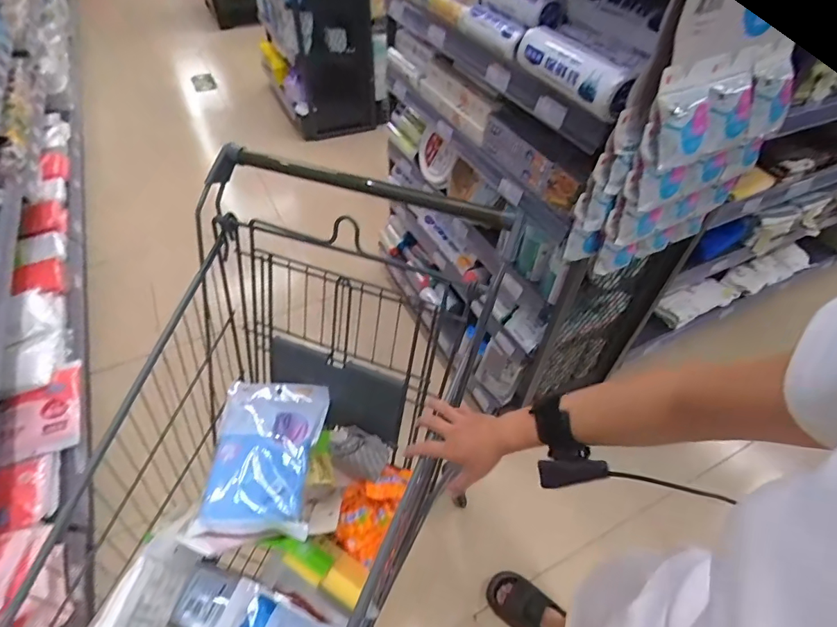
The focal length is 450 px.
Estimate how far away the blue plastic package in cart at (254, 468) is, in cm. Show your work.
Edges: (242, 381), (211, 557)
Real size ≈ 30.1 cm
Size in pixels = √((242 − 211)² + (557 − 381)²) = 179 px
Distance = focal length × real size ÷ size in pixels = 450 × 30.1 ÷ 179 = 75.7 cm
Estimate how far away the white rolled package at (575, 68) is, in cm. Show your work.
Edges: (518, 46), (626, 99)
Real size ≈ 19.7 cm
Size in pixels = √((626 − 518)² + (99 − 46)²) = 120 px
Distance = focal length × real size ÷ size in pixels = 450 × 19.7 ÷ 120 = 73.9 cm
